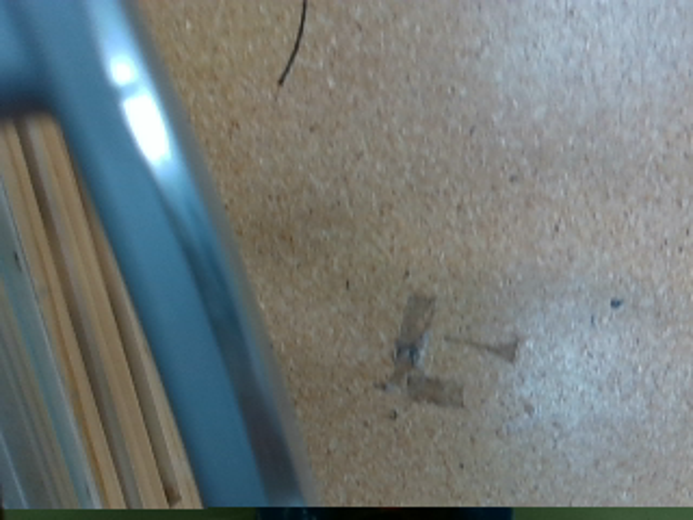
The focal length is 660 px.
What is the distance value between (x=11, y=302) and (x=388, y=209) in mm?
137

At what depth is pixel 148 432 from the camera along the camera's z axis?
0.272 meters

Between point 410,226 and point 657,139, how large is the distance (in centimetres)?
9.4

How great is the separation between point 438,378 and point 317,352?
0.052m

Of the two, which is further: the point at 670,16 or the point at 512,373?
the point at 512,373

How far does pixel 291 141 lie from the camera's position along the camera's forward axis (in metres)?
0.265

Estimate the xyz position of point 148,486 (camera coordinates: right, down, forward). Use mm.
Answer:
(-84, 91, 267)

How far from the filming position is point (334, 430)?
0.282 meters

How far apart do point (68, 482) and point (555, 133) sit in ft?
0.694

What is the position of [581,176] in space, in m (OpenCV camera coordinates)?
(0.082, -0.030, 0.245)

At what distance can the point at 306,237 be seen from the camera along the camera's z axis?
0.890 ft

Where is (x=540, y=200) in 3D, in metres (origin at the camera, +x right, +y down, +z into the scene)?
(0.069, -0.022, 0.249)

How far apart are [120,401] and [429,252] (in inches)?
5.27

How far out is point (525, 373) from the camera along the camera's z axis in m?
0.261

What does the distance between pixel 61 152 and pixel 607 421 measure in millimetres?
230

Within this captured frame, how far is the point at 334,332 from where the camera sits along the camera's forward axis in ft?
0.904

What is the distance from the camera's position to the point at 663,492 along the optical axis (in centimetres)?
25.7

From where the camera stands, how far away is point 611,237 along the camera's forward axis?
246 millimetres

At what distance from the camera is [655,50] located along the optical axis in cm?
23.3

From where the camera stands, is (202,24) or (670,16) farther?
(202,24)
